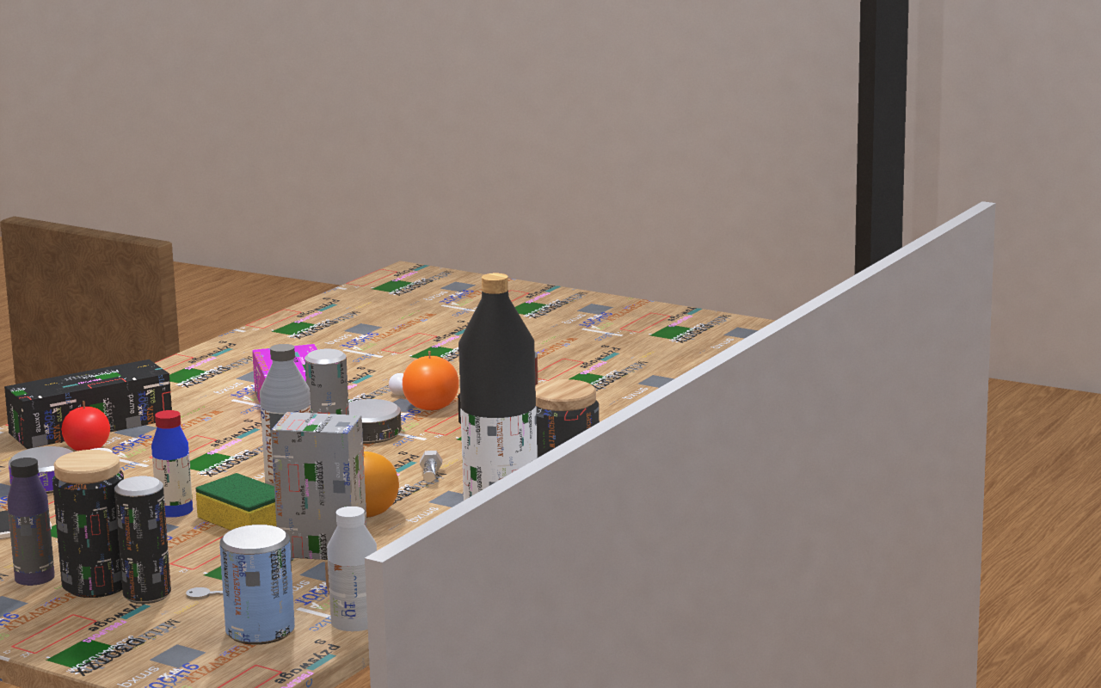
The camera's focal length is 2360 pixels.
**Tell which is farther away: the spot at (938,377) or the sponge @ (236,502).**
The spot at (938,377)

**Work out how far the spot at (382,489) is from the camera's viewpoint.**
9.2 ft

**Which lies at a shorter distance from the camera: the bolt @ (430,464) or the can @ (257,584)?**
The can

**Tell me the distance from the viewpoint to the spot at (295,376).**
9.5 ft

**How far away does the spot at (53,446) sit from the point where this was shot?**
9.8 ft

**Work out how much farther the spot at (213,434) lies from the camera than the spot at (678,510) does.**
1.6 ft

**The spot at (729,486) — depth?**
9.0 ft

